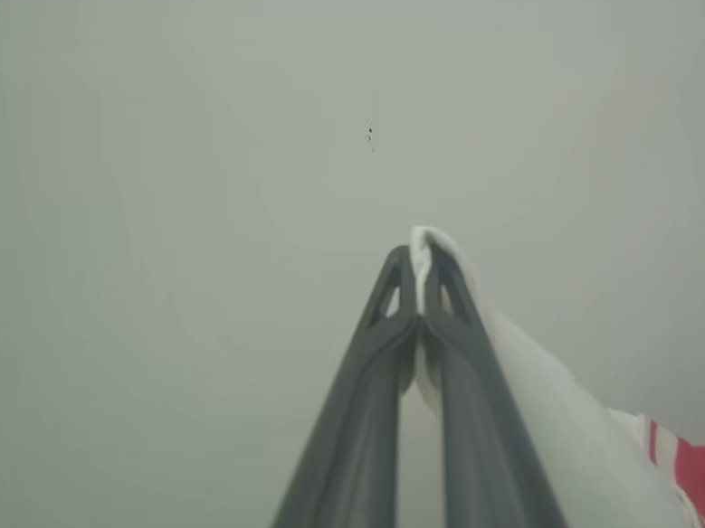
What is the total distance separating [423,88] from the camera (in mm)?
568

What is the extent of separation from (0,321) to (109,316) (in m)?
0.122

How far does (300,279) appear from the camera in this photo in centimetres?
58.2

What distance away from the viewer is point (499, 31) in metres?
0.533

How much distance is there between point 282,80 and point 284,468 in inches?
19.17

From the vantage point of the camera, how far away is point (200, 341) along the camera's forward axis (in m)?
0.586

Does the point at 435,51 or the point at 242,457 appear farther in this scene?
the point at 242,457

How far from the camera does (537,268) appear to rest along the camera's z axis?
588mm

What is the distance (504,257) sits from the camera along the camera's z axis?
58.5 centimetres

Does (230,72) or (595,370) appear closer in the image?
(230,72)

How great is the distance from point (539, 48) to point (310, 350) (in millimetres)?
518

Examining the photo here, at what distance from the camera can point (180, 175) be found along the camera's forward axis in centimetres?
57.0

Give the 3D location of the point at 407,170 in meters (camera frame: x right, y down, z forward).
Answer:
(0.073, -0.124, 0.575)

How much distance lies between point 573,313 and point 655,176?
0.243m

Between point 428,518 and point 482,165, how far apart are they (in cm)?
47.8

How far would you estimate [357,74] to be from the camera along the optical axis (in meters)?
0.553

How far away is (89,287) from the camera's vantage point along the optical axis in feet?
1.906

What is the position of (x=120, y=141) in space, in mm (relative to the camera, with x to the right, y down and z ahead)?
(-272, -147, 564)

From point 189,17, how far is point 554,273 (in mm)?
557

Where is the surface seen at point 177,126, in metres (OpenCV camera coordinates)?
(-0.207, -0.167, 0.559)
